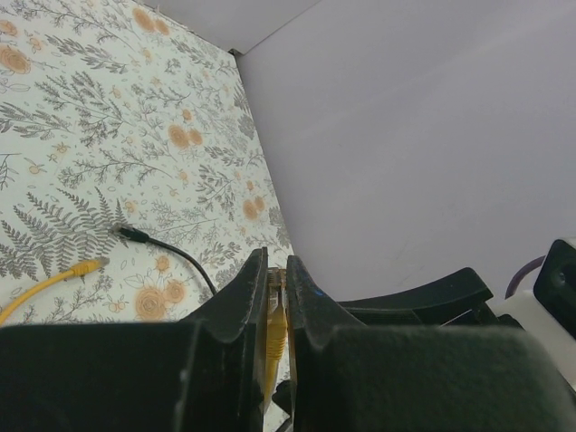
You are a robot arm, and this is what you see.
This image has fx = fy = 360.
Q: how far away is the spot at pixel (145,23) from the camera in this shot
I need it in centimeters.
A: 56.6 cm.
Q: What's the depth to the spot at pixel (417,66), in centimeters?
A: 65.7 cm.
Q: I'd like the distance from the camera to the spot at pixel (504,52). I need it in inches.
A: 23.4 in.
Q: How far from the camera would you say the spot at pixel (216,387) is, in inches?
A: 2.0 in.
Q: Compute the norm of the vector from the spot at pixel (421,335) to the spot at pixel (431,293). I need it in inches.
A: 7.4 in.
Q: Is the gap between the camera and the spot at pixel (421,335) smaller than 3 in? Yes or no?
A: Yes.
